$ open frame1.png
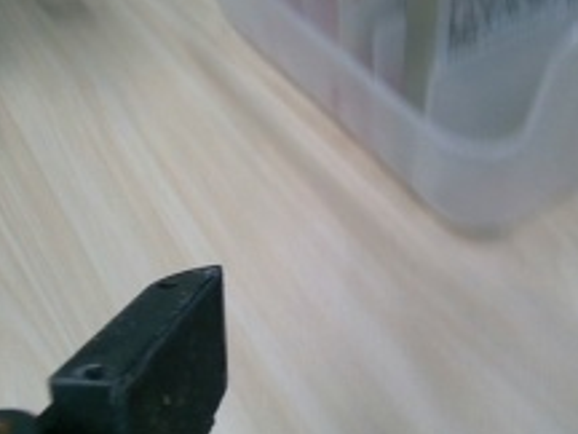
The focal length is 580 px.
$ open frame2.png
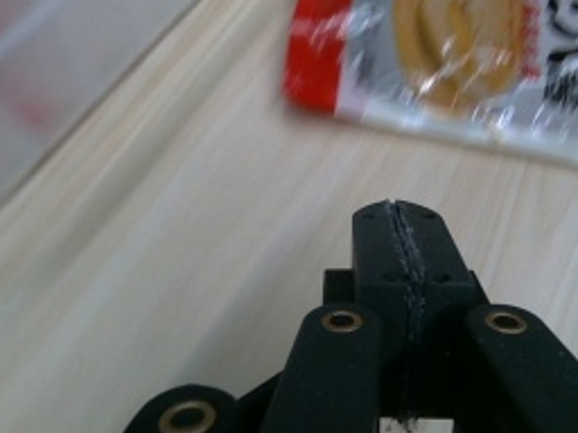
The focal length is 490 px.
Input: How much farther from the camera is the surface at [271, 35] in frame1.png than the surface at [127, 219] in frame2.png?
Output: 11.3cm
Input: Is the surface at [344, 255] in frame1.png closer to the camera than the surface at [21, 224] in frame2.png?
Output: No
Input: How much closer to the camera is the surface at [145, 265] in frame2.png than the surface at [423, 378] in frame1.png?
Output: 2.7cm
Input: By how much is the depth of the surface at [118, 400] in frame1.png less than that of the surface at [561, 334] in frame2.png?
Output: 8.2cm
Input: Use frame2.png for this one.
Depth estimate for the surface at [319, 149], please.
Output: 17.1cm
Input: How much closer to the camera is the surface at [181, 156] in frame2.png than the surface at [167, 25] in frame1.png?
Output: 17.3cm
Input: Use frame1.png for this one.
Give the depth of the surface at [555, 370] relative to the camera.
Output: 17.4cm
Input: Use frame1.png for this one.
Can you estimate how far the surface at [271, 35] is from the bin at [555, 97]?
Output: 14.7cm
